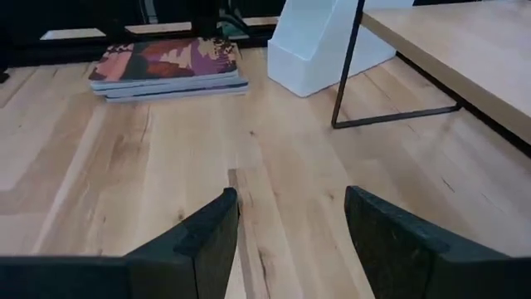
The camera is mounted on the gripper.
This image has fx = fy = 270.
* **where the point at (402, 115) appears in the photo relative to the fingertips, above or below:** above
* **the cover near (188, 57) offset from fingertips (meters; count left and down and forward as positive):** 0.145, -0.042, 0.379
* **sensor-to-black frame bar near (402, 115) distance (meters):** 0.381
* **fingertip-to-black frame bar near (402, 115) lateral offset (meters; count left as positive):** -0.180
